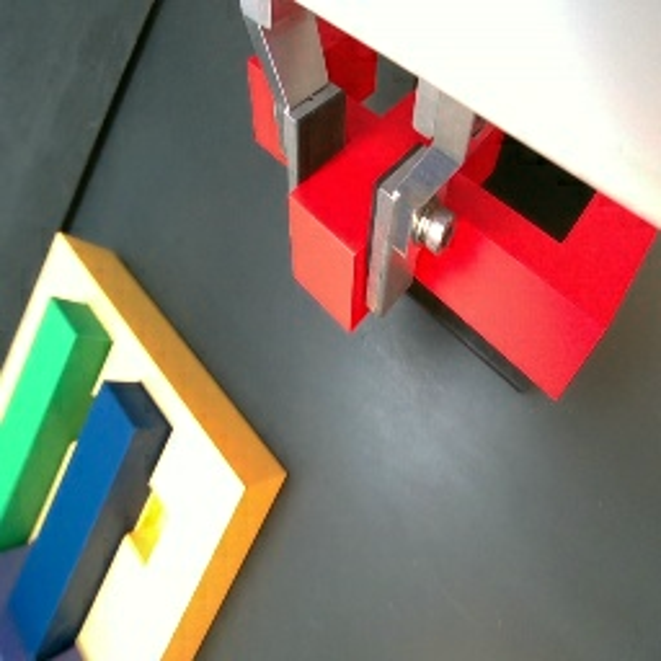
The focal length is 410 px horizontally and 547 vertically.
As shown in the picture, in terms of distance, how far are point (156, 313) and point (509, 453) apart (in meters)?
0.27

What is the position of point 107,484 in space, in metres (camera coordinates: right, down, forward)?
(-0.127, 0.067, 0.237)

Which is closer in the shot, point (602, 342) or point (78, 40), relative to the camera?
point (602, 342)

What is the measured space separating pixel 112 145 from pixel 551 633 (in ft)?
1.46

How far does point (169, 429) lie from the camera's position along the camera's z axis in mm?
257

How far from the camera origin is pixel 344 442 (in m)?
0.27

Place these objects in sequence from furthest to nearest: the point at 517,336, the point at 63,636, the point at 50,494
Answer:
the point at 50,494 > the point at 63,636 > the point at 517,336

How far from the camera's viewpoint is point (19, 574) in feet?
0.86

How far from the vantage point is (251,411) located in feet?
0.97

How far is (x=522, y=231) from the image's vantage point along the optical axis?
14.3 centimetres

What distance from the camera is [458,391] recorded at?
0.787ft

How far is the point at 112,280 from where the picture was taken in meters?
0.32

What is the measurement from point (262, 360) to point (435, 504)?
0.14m

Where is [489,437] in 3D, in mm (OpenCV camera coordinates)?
(95, 45, 231)

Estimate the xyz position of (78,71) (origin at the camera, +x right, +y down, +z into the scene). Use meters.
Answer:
(-0.221, -0.178, 0.363)

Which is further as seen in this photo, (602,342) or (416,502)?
(416,502)

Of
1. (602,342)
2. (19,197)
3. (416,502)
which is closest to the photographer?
(602,342)

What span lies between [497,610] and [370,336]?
5.42 inches

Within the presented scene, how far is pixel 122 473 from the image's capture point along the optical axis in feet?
0.79

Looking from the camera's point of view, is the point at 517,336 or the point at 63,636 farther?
the point at 63,636

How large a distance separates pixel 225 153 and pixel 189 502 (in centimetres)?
20.3

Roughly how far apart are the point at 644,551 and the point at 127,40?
18.57 inches

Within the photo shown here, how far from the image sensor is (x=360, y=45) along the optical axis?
0.704ft
